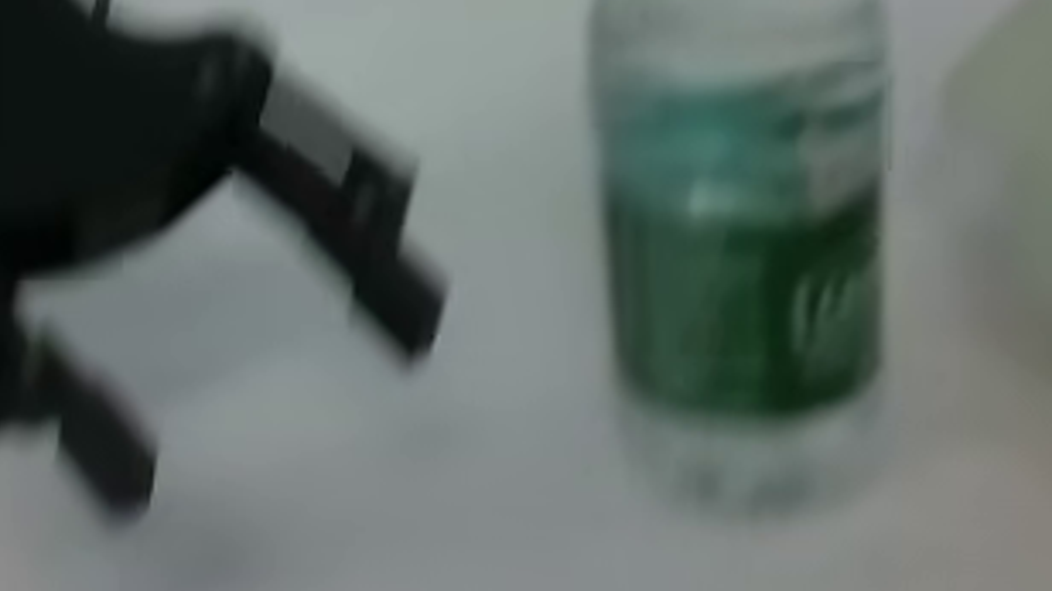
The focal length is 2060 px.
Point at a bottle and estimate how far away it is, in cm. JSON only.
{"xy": [739, 39], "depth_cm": 39.9}
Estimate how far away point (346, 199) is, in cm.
39.6
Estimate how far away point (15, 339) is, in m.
0.376
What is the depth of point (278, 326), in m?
0.517
